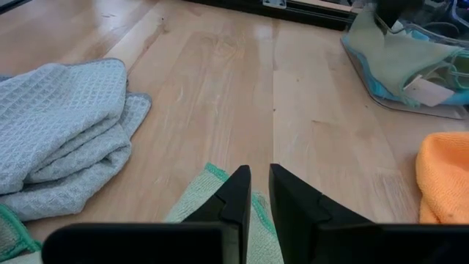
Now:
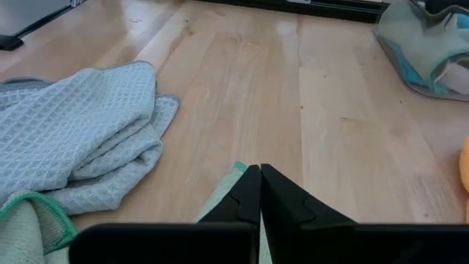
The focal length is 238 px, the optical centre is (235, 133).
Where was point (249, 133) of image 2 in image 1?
[222, 135]
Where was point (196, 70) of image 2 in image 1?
[169, 69]
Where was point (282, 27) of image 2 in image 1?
[258, 30]
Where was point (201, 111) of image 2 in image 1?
[173, 112]
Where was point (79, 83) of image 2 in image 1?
[40, 79]
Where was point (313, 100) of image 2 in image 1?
[285, 102]
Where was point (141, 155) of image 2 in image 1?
[107, 157]
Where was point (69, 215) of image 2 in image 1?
[24, 221]
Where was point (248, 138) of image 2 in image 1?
[220, 139]
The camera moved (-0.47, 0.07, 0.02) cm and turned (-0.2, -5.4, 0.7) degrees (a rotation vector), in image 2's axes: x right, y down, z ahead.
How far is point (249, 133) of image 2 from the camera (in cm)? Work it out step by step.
Same point in image 1: (222, 135)
Lens distortion: small
With the camera's turn undone = (222, 135) rotated by (0.2, 5.4, -0.7) degrees = (244, 134)
Disparity in x = 244 − 249 = -5 px, too small to triangulate
Depth by eye ≈ 25.0 cm
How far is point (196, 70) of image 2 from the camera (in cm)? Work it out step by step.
Same point in image 1: (169, 69)
Lens distortion: small
With the camera's turn undone = (169, 69) rotated by (0.2, 5.4, -0.7) degrees = (192, 70)
Disparity in x = 192 − 196 = -4 px, too small to triangulate
Depth by eye ≈ 32.6 cm
